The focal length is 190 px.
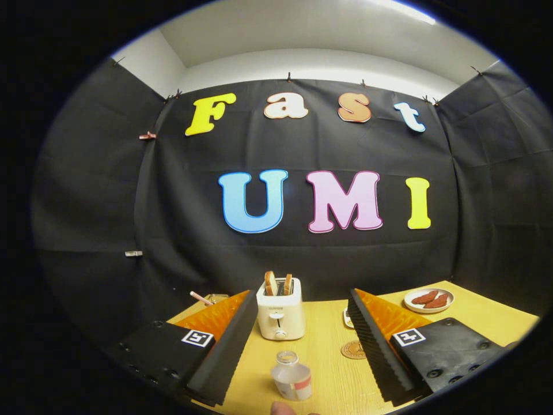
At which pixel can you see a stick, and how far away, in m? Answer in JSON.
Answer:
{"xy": [197, 295], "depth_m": 0.466}

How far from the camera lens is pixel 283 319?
391mm

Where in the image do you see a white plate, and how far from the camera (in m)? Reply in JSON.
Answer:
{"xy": [428, 300], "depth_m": 0.427}

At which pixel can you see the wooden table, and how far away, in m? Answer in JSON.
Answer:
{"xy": [330, 351], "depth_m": 0.306}

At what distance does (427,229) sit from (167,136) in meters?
1.526

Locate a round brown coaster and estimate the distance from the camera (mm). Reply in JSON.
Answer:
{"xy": [353, 349], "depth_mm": 295}

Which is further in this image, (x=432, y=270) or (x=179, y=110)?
(x=179, y=110)

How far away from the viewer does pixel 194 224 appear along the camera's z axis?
808mm

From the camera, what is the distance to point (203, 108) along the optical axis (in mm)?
898

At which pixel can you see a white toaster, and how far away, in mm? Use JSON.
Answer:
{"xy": [279, 316], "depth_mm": 387}

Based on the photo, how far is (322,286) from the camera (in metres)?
0.739

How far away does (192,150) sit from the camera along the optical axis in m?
0.858

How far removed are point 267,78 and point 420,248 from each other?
1.432 meters

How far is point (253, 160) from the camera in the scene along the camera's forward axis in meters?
0.829

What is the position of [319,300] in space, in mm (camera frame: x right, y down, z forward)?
(176, 472, 731)

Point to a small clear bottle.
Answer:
(291,376)

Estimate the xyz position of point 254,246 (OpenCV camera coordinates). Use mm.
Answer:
(-95, 186, 781)

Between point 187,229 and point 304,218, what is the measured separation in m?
0.538

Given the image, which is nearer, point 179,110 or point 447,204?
point 447,204

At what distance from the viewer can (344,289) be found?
0.730m

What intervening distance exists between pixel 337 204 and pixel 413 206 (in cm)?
41.2

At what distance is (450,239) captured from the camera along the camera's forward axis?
718 mm
